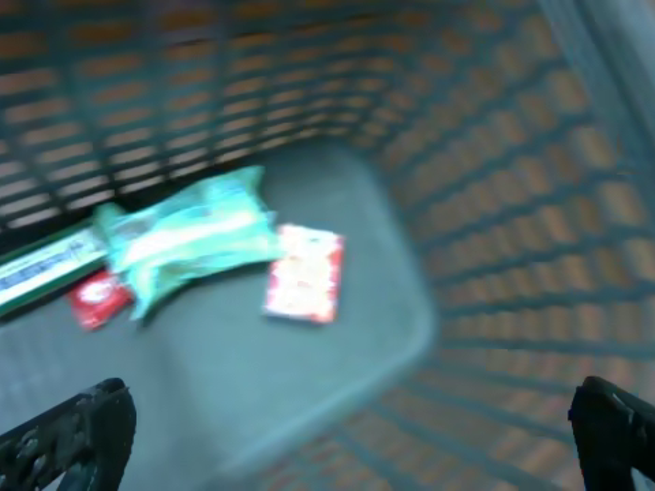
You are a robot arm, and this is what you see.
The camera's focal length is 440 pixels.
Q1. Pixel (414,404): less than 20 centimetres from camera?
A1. No

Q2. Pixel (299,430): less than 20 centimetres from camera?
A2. No

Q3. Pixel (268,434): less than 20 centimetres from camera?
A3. No

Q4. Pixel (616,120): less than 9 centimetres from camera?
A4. No

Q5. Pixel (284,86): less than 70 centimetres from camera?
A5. Yes

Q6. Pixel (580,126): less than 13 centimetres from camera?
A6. No

